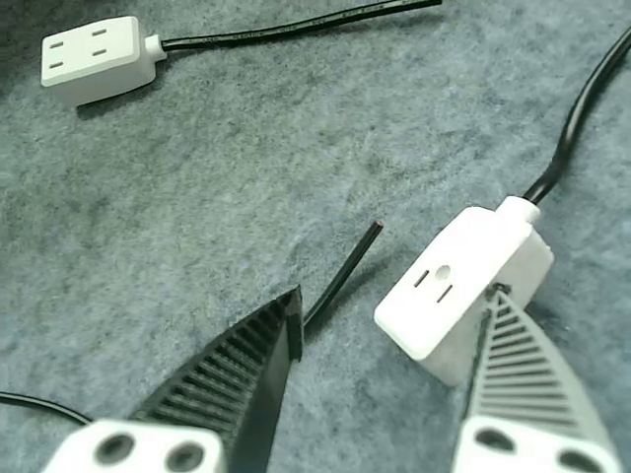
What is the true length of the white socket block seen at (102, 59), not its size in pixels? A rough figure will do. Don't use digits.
six centimetres
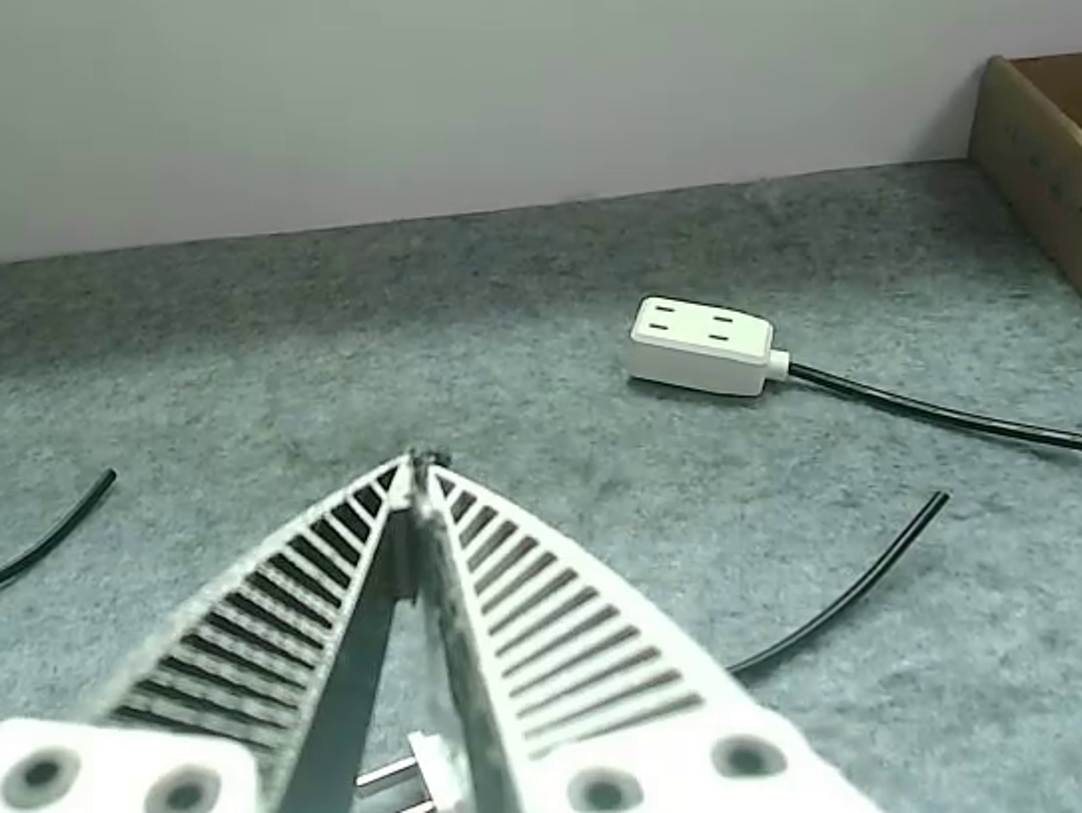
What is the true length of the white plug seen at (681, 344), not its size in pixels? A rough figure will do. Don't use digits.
six centimetres
